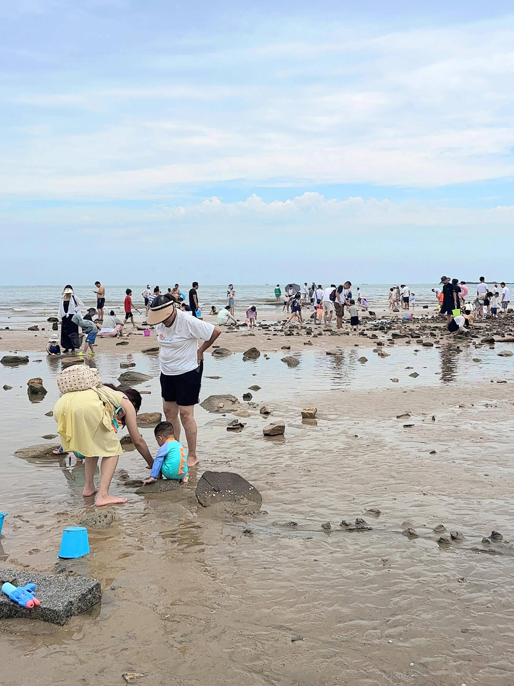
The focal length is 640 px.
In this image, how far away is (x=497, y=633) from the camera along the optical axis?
12.1ft

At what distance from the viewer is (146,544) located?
5020 mm

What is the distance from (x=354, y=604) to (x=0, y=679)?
81.7 inches

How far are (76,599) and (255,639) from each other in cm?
110

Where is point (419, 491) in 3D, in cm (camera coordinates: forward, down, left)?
(620, 144, -158)

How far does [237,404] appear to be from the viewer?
10.8m

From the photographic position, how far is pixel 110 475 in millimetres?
6012

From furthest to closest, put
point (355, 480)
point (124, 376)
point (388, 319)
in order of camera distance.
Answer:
point (388, 319), point (124, 376), point (355, 480)

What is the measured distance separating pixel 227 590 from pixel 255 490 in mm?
1808

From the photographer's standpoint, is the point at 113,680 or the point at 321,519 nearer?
the point at 113,680

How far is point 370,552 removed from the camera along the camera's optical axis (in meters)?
4.80

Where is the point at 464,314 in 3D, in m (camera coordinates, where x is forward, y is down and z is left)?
(26.06, -1.14, -8.48)

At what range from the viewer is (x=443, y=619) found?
3.86m

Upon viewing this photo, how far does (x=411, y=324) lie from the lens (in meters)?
31.1

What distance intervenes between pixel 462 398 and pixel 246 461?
5227 millimetres

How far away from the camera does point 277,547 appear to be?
4938 mm

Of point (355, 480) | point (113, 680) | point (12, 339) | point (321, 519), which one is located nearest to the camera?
point (113, 680)

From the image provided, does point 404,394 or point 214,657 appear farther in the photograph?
point 404,394

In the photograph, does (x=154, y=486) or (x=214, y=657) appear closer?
(x=214, y=657)

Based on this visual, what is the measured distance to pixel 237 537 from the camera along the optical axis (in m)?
5.16

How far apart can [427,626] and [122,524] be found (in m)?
2.75

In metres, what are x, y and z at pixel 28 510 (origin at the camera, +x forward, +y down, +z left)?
(5.83, 1.53, 2.09)

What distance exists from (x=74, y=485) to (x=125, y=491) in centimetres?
60
